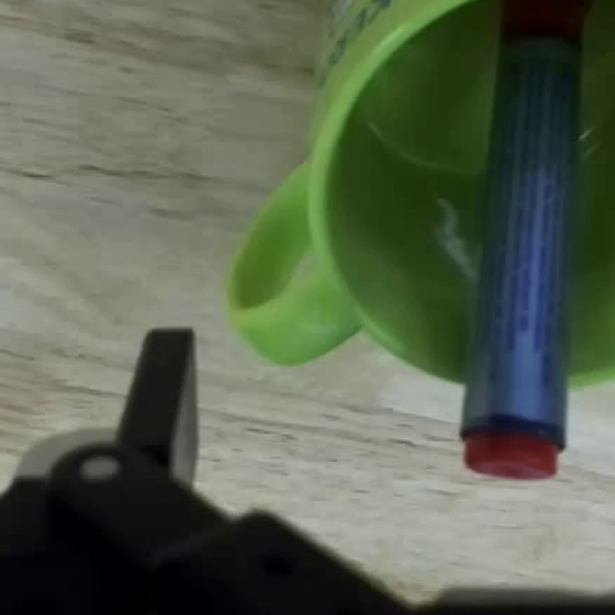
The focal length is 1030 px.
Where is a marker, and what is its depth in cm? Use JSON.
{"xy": [527, 228], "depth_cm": 20.0}
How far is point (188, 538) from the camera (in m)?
0.10
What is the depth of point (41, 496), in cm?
11.3
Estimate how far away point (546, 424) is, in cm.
18.5
